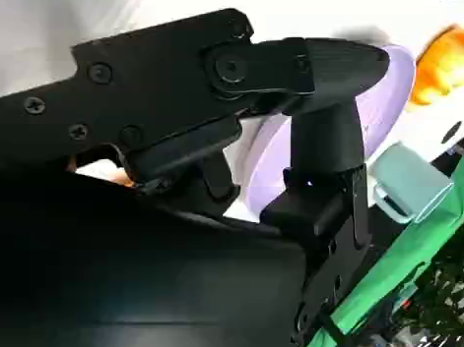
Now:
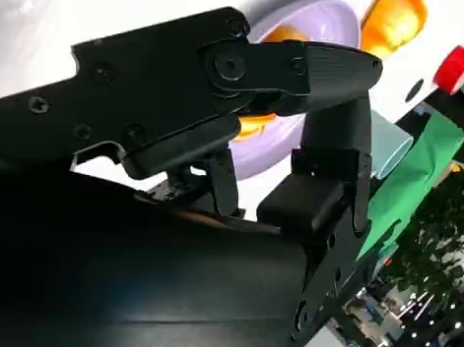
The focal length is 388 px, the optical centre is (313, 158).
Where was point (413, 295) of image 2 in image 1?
[424, 338]
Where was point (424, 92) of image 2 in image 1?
[460, 134]
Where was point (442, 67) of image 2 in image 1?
out of view
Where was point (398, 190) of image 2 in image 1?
[425, 232]
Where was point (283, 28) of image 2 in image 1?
hidden
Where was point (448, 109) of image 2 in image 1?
out of view
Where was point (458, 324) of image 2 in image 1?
out of view
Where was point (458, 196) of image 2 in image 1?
out of view
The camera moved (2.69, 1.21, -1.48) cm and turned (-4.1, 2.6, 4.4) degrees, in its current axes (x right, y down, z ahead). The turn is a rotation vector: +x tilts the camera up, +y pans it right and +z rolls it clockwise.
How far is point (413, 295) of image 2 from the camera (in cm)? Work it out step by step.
In image 1: (424, 338)
Lens distortion: small
Corrected for the turn = (424, 338) rotated by (4.1, -2.6, -4.4) degrees = (414, 295)
Parallax in x = 414 − 413 = 1 px, too small to triangulate
Depth by eye ≈ 450.4 cm
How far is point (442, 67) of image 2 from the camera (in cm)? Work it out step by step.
In image 1: out of view, so can't triangulate
Depth by eye ≈ 79.7 cm
